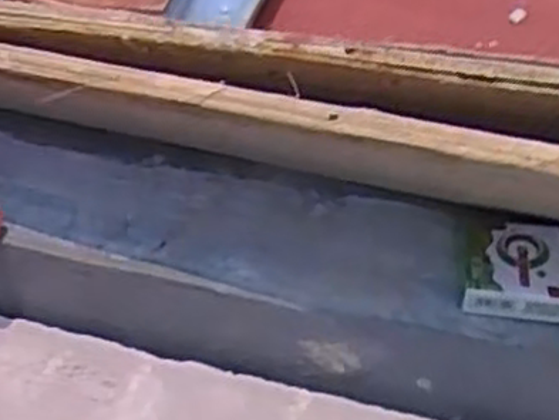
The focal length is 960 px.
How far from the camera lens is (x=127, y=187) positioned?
23.86 inches

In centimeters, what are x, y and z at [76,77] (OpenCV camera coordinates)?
(-9.7, -6.3, 45.4)

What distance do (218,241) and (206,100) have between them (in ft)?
0.504

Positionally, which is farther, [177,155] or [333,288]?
[177,155]

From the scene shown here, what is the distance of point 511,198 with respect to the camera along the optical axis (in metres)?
0.584

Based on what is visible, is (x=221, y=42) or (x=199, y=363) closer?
(x=221, y=42)

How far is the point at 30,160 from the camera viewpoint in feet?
2.024

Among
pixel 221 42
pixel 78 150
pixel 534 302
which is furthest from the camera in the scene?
pixel 78 150

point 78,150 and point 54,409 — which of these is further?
point 78,150

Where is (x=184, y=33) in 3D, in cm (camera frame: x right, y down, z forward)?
(-4.7, -8.6, 46.5)

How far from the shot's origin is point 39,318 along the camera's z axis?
23.44 inches

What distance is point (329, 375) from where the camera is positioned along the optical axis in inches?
22.87

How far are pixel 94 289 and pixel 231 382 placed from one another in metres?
0.100

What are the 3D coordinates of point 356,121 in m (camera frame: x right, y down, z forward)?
(0.034, -0.039, 0.426)

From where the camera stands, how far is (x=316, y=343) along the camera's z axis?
1.857 ft

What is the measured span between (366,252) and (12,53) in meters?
0.242

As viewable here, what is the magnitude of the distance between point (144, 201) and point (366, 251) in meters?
0.141

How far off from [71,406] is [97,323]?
0.055 m

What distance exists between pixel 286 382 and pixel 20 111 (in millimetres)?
257

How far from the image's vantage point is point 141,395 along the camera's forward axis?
573mm

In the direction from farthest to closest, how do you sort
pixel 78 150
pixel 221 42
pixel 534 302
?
pixel 78 150, pixel 534 302, pixel 221 42

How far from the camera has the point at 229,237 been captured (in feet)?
1.915

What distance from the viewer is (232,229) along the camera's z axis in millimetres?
588
